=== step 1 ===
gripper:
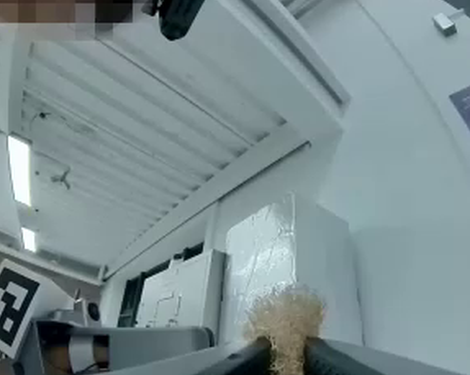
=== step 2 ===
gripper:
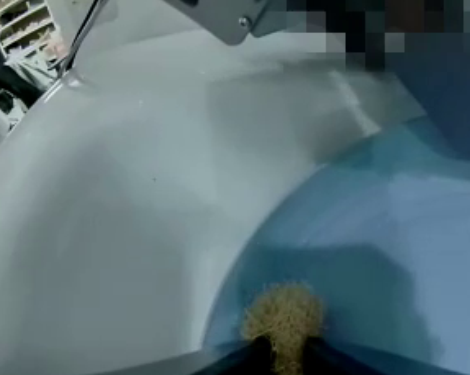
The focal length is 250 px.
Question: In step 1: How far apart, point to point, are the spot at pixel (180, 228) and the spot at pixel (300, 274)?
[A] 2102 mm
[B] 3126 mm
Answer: A

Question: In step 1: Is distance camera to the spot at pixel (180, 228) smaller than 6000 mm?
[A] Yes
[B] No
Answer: A

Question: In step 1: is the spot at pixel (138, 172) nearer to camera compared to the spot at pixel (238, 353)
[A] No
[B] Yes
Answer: A

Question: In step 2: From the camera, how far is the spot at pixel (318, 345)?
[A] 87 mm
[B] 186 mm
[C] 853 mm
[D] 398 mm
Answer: A

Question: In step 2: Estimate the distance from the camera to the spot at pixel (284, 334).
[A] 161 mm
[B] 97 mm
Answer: B

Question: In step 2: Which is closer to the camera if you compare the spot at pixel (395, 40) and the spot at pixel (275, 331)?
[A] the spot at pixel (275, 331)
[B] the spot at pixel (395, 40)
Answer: B

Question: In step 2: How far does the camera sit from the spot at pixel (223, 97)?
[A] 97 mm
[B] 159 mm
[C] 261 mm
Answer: B

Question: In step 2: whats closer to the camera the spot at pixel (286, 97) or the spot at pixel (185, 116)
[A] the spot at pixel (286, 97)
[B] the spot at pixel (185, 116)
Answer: A

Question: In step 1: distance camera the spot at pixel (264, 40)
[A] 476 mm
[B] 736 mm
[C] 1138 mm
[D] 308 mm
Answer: C

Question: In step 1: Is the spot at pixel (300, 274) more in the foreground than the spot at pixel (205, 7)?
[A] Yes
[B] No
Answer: A

